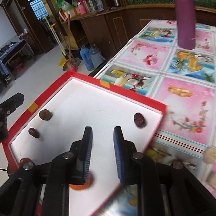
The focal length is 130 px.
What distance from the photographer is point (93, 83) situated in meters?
0.30

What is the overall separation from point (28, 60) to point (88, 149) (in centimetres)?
439.4

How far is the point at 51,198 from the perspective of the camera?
0.142ft

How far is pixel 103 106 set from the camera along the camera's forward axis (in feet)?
0.86

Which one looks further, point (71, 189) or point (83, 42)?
point (83, 42)

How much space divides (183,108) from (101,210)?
0.719ft

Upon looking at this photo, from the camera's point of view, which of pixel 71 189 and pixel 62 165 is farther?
pixel 71 189

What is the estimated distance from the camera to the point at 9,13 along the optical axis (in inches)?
102.55

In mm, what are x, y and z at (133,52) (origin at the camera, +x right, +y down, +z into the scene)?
(79, -163, 364)

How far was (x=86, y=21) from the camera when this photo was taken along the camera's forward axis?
1.34m

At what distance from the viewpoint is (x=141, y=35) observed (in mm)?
426

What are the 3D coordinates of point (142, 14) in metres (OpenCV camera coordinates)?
(0.366, -0.934, 1.043)

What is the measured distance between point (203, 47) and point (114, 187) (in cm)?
44.8

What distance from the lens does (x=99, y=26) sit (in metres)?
1.30

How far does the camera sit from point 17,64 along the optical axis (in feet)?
10.35

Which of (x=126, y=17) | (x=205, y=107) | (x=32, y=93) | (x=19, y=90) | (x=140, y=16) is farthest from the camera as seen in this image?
(x=19, y=90)

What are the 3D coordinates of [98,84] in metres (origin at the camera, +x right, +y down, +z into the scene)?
(-0.022, -0.051, 0.288)

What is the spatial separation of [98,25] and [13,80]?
2.87 meters

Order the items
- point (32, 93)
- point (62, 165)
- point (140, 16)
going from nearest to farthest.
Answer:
point (62, 165) < point (140, 16) < point (32, 93)

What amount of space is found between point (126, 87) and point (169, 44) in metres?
0.23

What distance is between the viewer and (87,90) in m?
0.30

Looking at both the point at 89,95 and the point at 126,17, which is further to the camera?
the point at 126,17

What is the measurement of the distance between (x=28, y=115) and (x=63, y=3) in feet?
5.93
